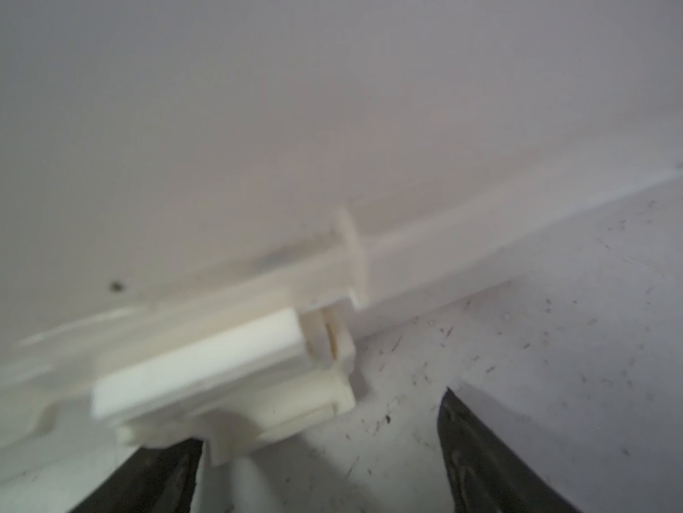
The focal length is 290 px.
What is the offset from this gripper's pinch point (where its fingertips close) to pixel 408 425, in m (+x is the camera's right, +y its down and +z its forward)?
(0.030, 0.004, 0.006)

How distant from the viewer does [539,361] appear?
11.3 cm

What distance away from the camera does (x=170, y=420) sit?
62 millimetres

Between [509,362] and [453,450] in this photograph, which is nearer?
[453,450]

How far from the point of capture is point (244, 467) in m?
0.10

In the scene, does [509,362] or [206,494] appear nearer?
[206,494]

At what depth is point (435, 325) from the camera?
0.388 feet

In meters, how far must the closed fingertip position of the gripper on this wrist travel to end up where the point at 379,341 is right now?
0.04

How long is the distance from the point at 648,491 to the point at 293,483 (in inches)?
4.21

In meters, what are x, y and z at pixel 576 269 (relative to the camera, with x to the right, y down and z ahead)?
(0.099, 0.005, 0.131)

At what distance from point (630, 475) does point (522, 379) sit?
1.35 inches

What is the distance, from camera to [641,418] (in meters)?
0.10

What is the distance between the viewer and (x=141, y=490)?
2.42 inches

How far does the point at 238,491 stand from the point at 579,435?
11.3cm

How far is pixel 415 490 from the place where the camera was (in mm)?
93

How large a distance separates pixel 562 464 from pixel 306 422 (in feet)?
0.27

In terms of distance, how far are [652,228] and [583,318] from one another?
6.0 centimetres

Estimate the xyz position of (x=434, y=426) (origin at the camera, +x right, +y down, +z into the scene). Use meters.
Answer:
(0.031, 0.054, 0.102)

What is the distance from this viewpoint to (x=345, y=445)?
0.323ft

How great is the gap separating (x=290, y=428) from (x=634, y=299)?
0.465ft

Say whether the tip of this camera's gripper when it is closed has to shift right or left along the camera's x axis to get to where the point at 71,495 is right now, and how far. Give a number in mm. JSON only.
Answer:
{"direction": "left", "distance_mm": 82}

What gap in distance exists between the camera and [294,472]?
94 millimetres

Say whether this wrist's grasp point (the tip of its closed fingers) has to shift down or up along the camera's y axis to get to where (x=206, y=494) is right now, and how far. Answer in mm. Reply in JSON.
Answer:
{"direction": "down", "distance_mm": 23}

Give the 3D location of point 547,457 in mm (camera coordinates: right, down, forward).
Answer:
(65, 60, 99)
